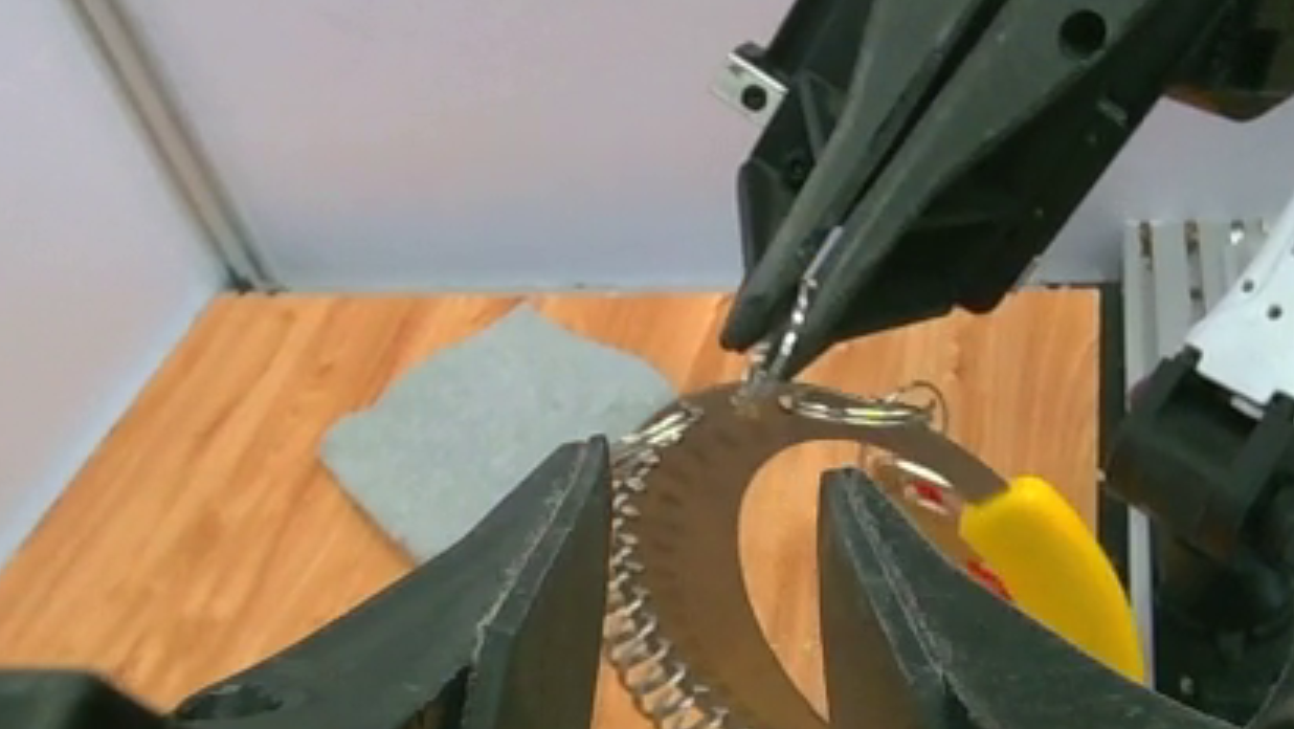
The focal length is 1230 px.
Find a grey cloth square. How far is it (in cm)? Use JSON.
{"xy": [472, 419], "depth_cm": 80.6}
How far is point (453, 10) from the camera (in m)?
0.85
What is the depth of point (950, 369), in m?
0.79
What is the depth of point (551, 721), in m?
0.11
